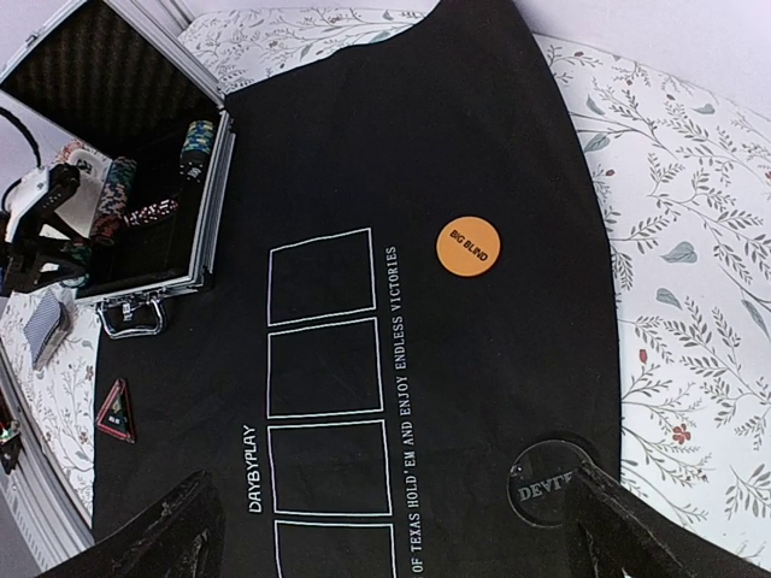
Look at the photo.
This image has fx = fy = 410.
[INFO] width (the orange button seen at [470, 241]) (m): 0.05
[INFO] depth of the case seen at [103, 71] (m): 0.32
[INFO] distance between the red-edged triangle seen at [113, 420] and the dark round button seen at [542, 470] (m): 0.40
